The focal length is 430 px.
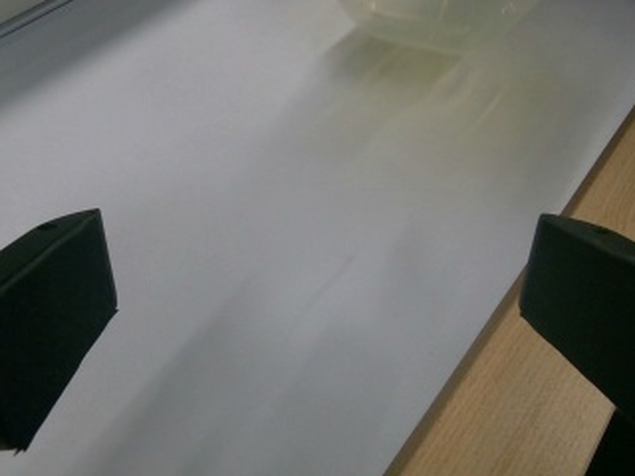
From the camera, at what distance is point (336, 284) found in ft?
0.457

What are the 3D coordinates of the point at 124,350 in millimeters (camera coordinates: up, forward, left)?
(-33, 123, 57)

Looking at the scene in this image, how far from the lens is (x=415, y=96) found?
0.614ft

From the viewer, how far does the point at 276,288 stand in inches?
5.39

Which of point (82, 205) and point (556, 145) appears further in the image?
point (556, 145)

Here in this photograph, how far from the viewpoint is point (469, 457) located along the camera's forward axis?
12.9 cm

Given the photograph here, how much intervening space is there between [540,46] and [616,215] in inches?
3.54

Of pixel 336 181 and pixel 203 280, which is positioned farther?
pixel 336 181

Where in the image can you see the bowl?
(433, 20)

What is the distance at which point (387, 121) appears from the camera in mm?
178

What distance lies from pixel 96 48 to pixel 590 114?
21.9 cm

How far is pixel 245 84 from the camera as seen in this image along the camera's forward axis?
0.606ft

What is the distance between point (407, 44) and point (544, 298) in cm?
15.5

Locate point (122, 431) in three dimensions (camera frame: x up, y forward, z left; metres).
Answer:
(-0.052, 0.112, 0.053)

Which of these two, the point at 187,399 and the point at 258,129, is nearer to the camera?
the point at 187,399

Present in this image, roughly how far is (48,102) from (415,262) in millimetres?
161

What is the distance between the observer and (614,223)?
0.566 ft

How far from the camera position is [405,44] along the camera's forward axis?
20.5cm
